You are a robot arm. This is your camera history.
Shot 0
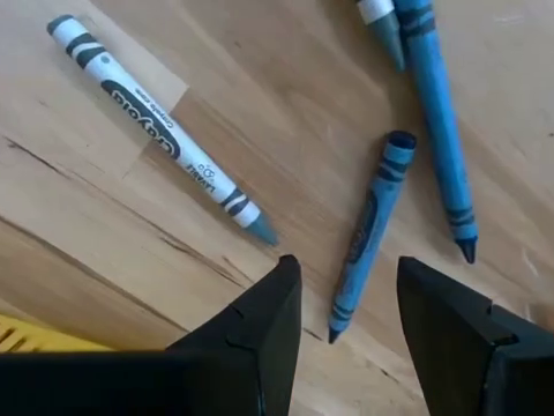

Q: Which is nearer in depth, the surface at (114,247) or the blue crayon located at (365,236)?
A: The blue crayon located at (365,236)
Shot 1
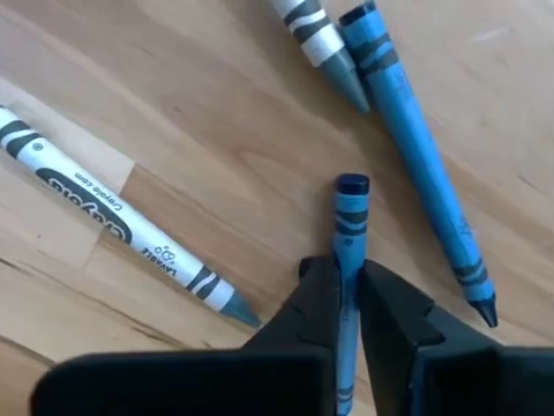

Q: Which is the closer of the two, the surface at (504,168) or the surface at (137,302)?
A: The surface at (504,168)
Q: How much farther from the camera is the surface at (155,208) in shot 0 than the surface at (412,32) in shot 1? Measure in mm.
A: 60 millimetres
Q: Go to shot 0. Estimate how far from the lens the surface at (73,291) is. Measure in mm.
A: 168 millimetres
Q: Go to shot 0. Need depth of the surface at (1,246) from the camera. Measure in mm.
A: 161 millimetres
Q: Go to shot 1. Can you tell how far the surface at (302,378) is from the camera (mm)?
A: 34 millimetres
